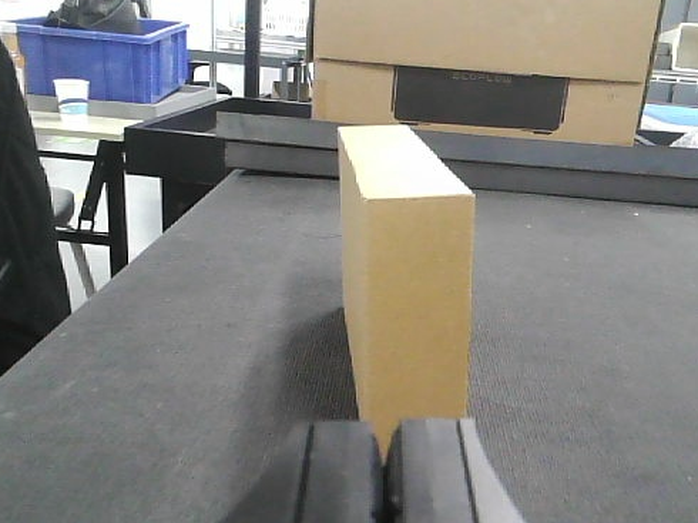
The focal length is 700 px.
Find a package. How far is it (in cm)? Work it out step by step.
Position in the image: (436, 47)
Edges: (312, 38), (650, 64)
Size in the image = √((650 - 312)² + (64 - 38)²) = 339 px
Real size ≈ 46.5 cm
Distance from the camera = focal length × real size / size in the image = 700 × 46.5 / 339 = 96.0 cm
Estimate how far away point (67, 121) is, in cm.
145.5
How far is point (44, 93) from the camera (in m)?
1.569
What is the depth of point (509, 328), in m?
0.570
